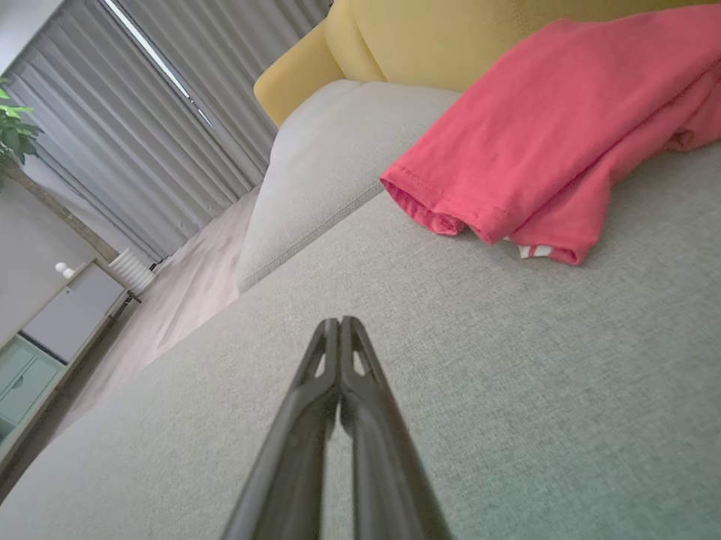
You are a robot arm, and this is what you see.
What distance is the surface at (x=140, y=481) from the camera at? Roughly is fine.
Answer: approx. 0.3 m
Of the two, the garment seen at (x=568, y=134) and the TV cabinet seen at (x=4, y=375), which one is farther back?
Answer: the TV cabinet
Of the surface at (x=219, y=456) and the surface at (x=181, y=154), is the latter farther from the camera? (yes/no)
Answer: yes
